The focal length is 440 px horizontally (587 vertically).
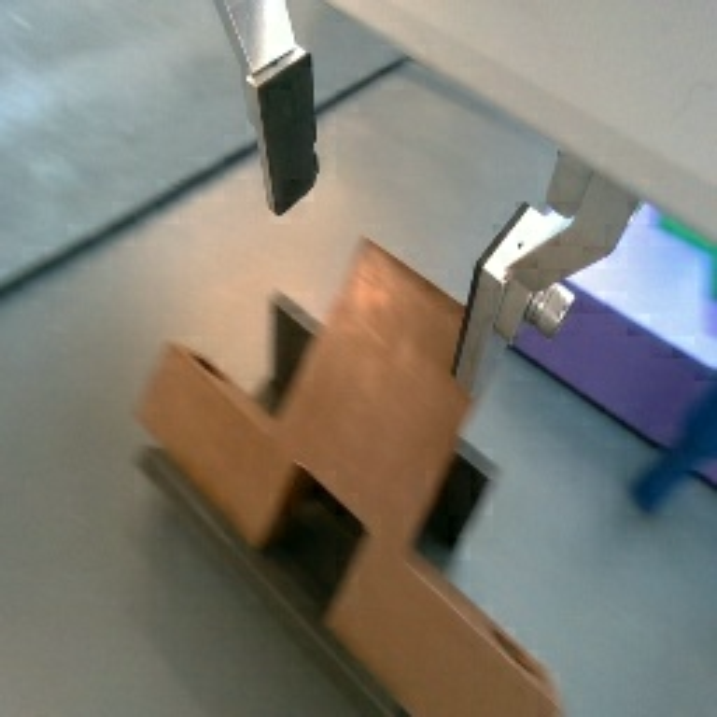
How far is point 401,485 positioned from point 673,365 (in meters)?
0.183

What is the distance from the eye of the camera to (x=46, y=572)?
0.588 feet

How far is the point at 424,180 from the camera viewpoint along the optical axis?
0.397 metres

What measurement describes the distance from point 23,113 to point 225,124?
0.447 ft

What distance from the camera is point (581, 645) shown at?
196 mm

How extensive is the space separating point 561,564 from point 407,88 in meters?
0.427

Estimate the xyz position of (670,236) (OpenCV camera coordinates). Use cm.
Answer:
(22.0, -6.3, 29.7)

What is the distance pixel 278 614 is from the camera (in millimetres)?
150

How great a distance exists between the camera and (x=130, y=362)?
0.242 m

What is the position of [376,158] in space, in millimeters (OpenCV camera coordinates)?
(24, -140, 406)

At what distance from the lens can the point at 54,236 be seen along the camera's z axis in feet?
0.876

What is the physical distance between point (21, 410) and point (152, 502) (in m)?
0.080

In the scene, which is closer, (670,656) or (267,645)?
(267,645)

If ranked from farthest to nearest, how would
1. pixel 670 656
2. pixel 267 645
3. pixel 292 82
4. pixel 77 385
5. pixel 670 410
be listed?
pixel 670 410, pixel 77 385, pixel 670 656, pixel 267 645, pixel 292 82

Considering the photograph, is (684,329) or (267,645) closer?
(267,645)

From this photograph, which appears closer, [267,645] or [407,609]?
[407,609]

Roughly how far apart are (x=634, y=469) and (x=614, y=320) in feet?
0.223

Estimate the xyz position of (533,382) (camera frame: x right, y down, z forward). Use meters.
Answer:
(0.118, 0.012, 0.281)

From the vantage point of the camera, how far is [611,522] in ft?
0.765

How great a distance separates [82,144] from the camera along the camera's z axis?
28.2cm

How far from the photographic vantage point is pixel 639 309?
0.804ft

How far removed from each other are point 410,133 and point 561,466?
299 mm

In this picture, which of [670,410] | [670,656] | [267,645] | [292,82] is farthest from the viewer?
[670,410]
